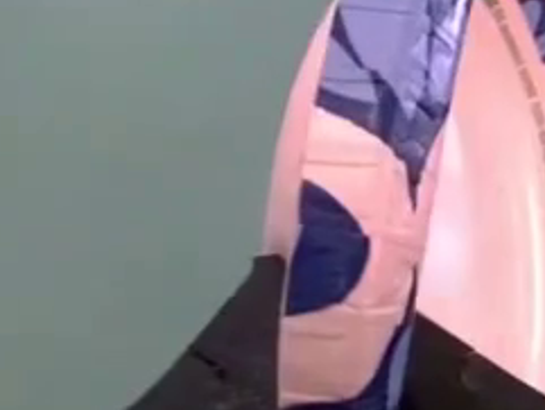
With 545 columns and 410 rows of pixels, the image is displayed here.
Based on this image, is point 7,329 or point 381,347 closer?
point 381,347

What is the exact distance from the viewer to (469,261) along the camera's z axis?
16.5 cm

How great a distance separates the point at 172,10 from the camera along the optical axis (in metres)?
0.35

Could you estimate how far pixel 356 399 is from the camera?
74 millimetres

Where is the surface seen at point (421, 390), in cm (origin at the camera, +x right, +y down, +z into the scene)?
(1.4, 1.7, 6.9)

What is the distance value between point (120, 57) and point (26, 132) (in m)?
0.06

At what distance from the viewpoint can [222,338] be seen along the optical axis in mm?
79

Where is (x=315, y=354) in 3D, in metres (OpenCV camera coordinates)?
(0.004, 0.015, 0.074)

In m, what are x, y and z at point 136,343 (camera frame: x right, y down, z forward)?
(-0.053, 0.053, 0.283)

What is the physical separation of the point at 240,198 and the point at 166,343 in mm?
72

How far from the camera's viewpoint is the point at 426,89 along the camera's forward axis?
0.08 metres

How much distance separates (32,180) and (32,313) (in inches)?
2.16

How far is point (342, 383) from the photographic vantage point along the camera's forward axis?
0.241 feet

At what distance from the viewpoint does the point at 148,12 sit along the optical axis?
0.34 meters

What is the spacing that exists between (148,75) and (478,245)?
203mm

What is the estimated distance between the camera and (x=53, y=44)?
31.9 centimetres

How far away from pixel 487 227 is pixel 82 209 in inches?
7.01

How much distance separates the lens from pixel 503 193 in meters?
0.17

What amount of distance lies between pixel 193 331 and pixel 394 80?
0.23 meters
